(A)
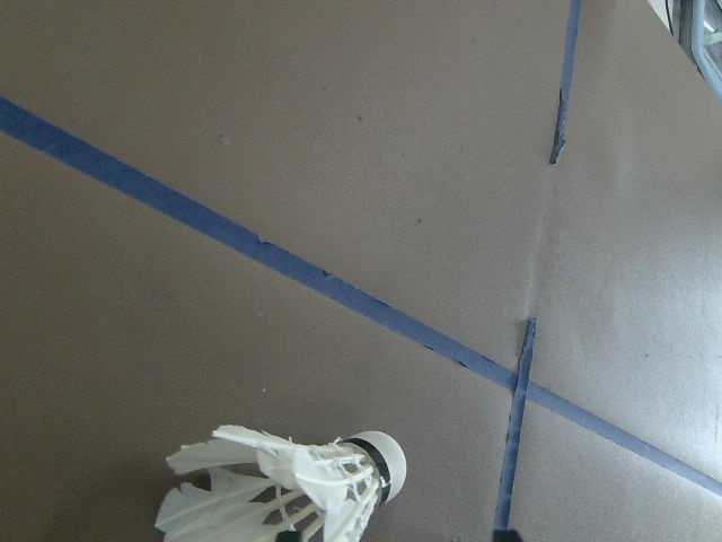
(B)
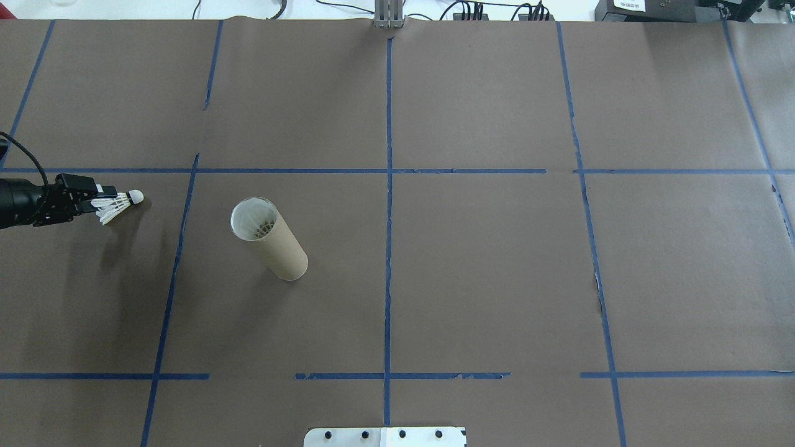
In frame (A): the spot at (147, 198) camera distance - 19 cm.
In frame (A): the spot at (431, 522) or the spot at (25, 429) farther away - The spot at (431, 522).
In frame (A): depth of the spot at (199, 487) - 18 cm.
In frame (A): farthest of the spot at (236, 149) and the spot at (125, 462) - The spot at (236, 149).
